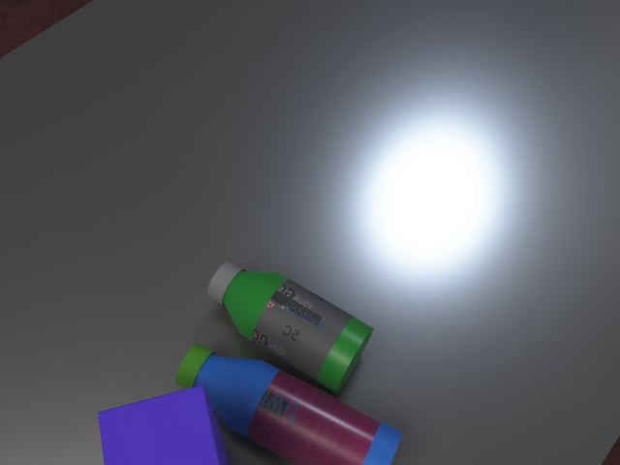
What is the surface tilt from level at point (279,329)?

39°

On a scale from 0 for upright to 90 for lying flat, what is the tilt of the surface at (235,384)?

69°

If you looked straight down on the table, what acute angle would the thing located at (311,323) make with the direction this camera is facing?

62°

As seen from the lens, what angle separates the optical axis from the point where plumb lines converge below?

29°

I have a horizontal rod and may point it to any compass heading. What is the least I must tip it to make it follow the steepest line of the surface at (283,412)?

11°

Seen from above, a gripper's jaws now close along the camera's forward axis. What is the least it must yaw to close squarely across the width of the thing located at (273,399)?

27°

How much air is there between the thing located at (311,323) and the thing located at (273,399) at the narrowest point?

0.4 cm

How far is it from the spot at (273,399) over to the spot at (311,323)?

5.5 cm

